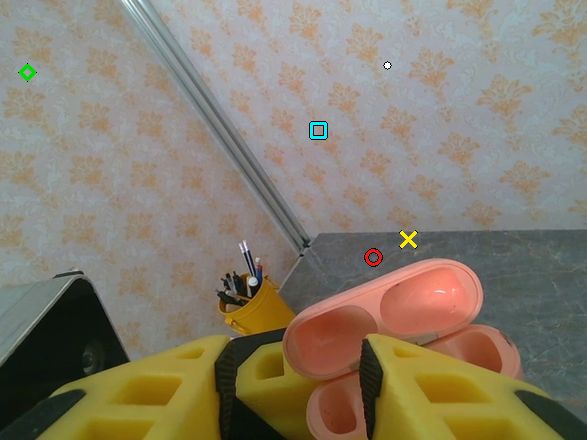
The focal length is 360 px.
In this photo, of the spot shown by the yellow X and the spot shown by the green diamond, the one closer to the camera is the spot shown by the green diamond.
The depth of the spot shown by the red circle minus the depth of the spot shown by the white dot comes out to nineteen centimetres.
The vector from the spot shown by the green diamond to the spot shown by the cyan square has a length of forty-six centimetres.
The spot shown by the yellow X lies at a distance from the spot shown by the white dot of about thirty-two centimetres.
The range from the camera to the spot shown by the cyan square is sixty-four centimetres.
